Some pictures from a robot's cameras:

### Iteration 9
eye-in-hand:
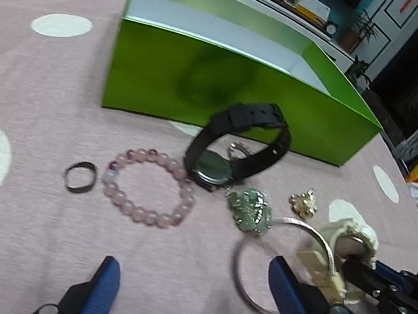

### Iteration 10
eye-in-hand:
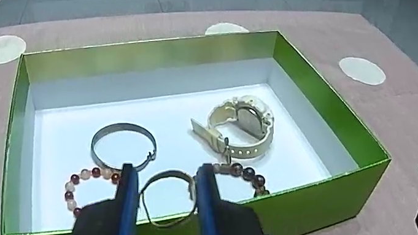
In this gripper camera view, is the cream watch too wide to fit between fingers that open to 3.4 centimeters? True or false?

True.

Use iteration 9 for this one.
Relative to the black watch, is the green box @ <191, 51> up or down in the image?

Up.

